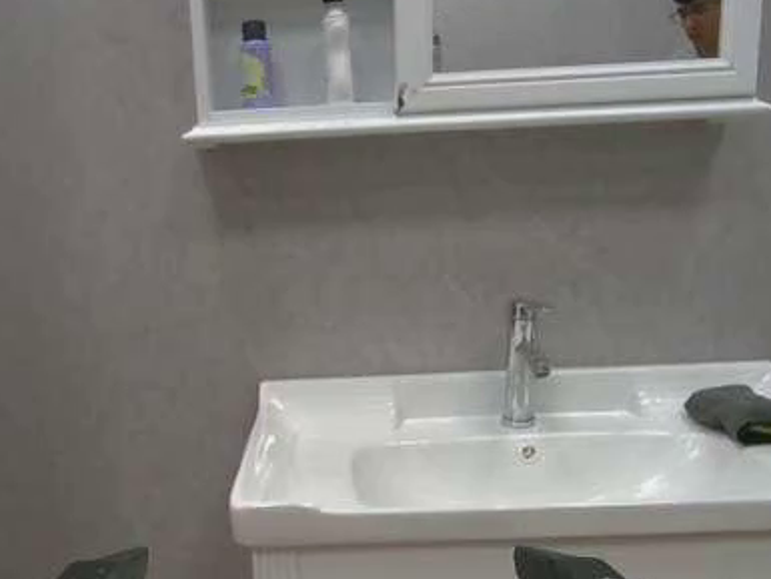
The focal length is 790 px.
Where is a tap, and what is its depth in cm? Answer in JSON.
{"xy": [525, 361], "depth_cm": 113.8}
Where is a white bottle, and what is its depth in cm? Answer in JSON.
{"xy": [335, 19], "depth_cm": 106.0}
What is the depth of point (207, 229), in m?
1.196
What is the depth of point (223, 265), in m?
1.208
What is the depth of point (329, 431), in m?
1.183
